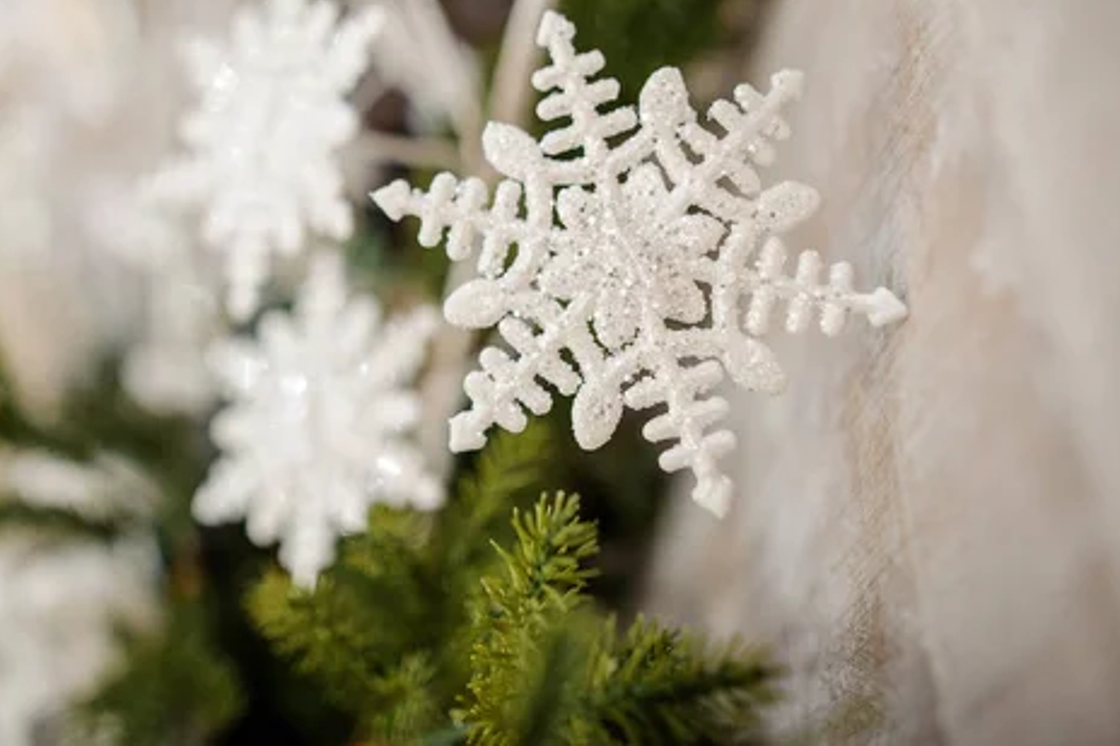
Operator: how wide would u say the large glittery snowflake at (631, 259) is
Robot: 9.8 cm
